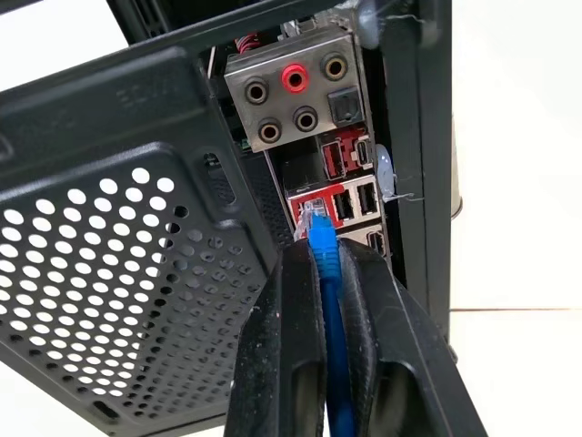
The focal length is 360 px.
Between the port at 303,202 and pixel 501,314, how much farther out is the latter?
A: 0.086 m
B: 0.052 m
C: 0.031 m
A

Depth estimate for pixel 361,311, please.
A: 0.066 m
B: 0.235 m
C: 0.125 m
D: 0.442 m
A

checking depth order, pixel 394,156 or pixel 296,256 nearer the camera?
A: pixel 296,256
B: pixel 394,156
A

What's the depth of pixel 445,82 in this frame?
A: 0.097 m
B: 0.953 m
C: 0.446 m
D: 0.208 m
A

Find the distance between pixel 436,139 and the camera.
A: 0.107 m
B: 0.067 m
C: 0.169 m
D: 0.043 m
A

Distance between pixel 361,311 and the port at 303,202 please
A: 0.061 m
B: 0.039 m
A

How much distance separates the camera from pixel 446,33?
A: 0.046 m
B: 0.089 m
B

